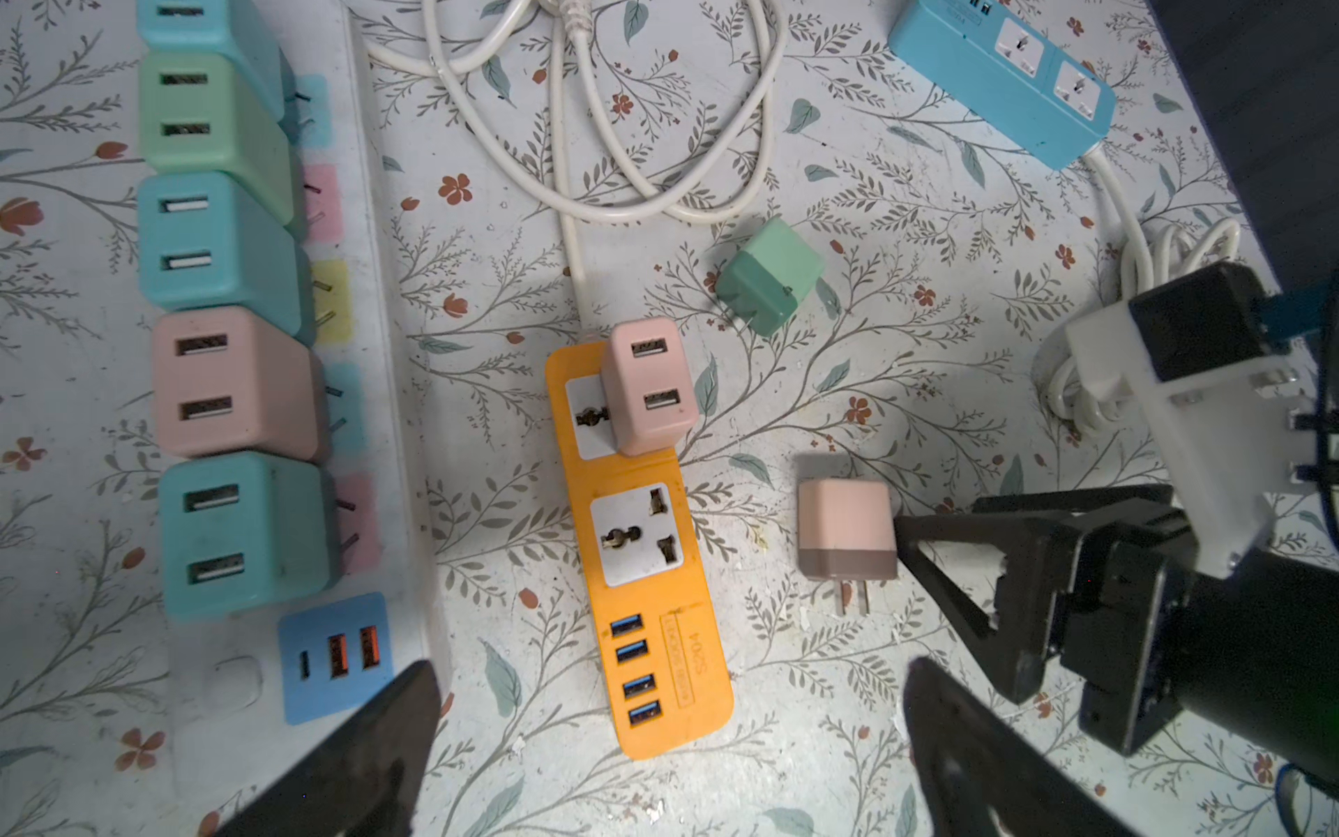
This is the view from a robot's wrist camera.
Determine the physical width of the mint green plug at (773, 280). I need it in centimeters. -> 5.0 centimetres
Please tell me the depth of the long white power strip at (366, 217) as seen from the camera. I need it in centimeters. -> 20.0 centimetres
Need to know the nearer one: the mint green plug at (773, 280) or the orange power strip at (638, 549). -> the orange power strip
